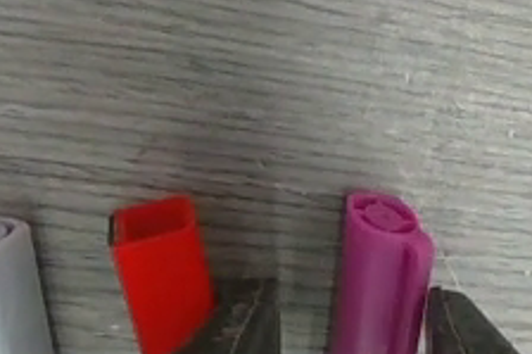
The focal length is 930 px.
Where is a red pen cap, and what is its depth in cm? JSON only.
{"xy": [153, 236], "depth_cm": 13.3}
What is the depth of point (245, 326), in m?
0.120
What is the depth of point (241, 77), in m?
0.136
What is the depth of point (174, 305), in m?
0.133
